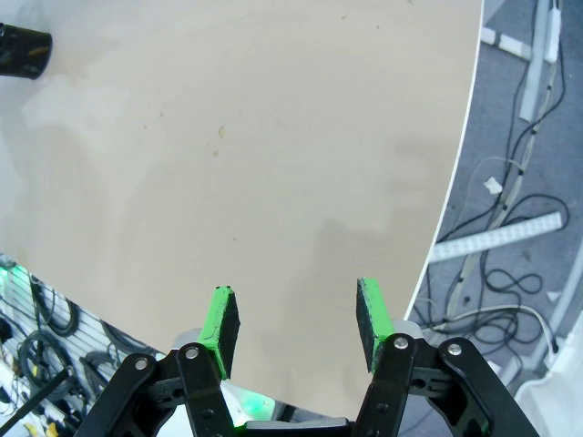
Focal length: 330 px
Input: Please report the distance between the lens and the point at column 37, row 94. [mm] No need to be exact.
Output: 376 millimetres from the camera.
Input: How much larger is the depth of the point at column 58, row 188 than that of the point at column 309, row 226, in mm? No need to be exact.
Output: 76 millimetres more distance.
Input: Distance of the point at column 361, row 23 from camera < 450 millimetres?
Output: yes
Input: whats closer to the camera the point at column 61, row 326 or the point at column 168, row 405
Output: It looks like the point at column 168, row 405 is nearer.
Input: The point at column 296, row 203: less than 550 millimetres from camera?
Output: yes
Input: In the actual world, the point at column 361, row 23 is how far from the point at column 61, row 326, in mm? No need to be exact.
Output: Somewhere around 849 millimetres.
